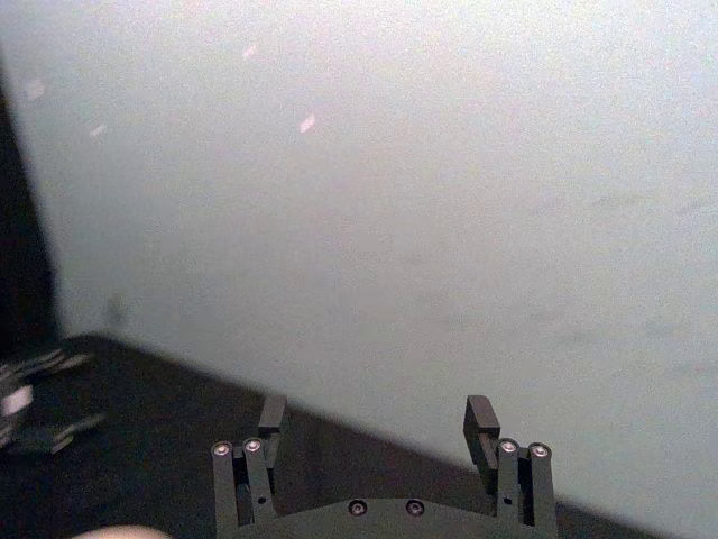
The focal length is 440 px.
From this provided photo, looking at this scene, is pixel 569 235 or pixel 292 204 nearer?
pixel 569 235

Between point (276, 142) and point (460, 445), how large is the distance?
0.399 metres

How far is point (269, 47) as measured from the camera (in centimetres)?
49.0

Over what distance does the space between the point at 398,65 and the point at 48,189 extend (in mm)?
760

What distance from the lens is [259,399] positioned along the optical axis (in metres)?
0.599

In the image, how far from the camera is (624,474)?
0.391m

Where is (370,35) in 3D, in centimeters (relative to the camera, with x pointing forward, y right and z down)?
(42.3, 1.4, -22.6)

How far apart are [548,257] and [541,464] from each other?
28.9cm

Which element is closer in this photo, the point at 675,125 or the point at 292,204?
the point at 675,125

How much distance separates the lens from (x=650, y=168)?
1.076 ft

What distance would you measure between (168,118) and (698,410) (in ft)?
2.209

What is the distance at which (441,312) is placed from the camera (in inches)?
17.80

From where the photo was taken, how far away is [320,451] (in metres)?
0.490

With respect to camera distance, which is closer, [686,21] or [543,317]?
[686,21]

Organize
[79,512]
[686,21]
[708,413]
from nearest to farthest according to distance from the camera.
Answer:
[686,21] → [708,413] → [79,512]

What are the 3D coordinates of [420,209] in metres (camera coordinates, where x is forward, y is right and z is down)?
(0.439, 0.063, -0.060)

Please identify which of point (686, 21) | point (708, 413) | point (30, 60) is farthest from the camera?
point (30, 60)

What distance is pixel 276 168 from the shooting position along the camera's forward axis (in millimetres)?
526

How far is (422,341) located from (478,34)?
0.972ft

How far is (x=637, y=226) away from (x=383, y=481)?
1.082 feet

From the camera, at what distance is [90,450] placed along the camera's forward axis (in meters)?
0.507

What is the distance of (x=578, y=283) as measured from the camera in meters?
0.374

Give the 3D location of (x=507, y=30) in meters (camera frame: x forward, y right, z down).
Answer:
(0.358, 0.123, -0.195)
